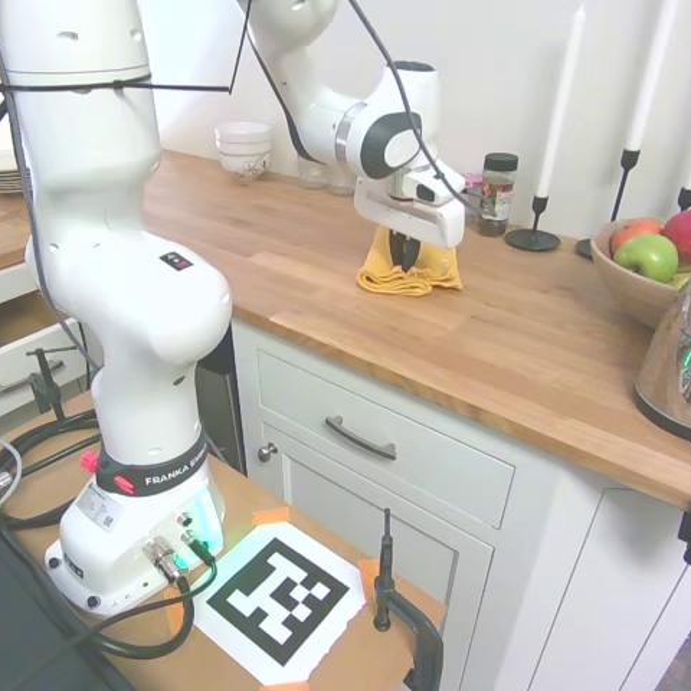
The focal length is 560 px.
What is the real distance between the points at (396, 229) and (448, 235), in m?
0.105
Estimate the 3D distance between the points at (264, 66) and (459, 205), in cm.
33.7
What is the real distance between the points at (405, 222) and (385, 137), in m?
0.198
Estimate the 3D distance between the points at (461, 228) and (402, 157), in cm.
16.2
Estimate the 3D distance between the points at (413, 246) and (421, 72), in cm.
27.4
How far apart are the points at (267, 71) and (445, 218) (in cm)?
31.7
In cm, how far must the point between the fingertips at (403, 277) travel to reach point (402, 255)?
5.2
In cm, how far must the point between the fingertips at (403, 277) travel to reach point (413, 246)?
7.3
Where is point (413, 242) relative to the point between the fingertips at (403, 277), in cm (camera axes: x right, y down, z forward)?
0.4, -4.7, -7.1
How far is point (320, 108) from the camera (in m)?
0.764
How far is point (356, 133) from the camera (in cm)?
72.0
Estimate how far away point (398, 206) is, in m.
0.888
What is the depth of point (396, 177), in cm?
82.4
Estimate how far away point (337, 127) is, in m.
0.740
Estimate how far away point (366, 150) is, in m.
0.719
